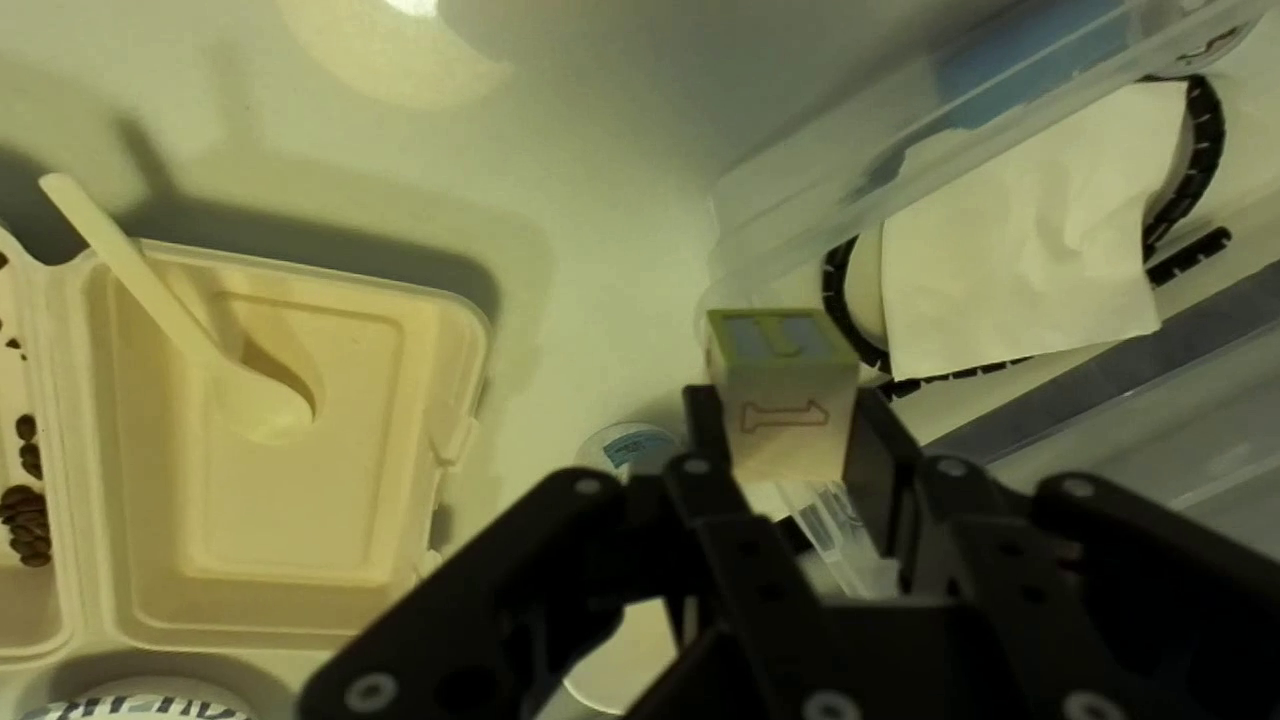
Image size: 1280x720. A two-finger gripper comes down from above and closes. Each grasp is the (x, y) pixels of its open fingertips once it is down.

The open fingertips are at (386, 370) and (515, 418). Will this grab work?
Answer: Yes

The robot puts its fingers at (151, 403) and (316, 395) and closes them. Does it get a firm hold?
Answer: No

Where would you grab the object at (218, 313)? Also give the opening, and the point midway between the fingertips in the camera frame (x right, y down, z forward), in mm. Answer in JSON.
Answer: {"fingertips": [[184, 394], [348, 385]], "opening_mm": 68, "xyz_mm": [-167, 12, 325]}

